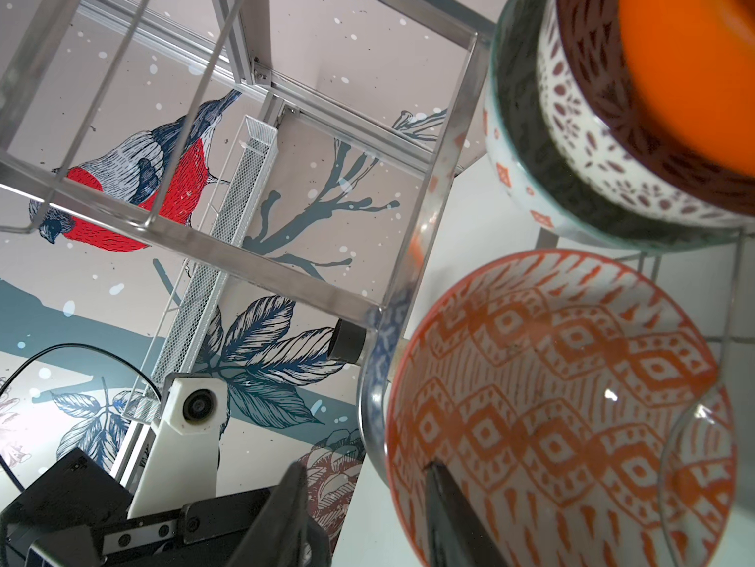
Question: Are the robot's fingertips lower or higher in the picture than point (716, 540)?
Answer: In the picture, the robot's fingertips appear higher than point (716, 540).

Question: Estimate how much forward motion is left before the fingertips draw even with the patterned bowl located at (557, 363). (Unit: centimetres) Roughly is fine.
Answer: Approx. 6 cm.

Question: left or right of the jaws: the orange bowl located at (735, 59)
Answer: Right.

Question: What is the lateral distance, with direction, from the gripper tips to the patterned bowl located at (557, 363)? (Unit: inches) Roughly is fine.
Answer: Looks like 4 in to the right.

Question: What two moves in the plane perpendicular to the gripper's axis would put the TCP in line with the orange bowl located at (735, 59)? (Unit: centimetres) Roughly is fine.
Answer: Go 7 cm to the right and 10 cm up.

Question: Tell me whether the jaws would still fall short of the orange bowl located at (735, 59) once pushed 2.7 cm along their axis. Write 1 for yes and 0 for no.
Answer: 0

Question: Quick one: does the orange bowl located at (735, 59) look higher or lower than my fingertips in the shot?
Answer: In the shot, the orange bowl located at (735, 59) appears higher than the fingertips.

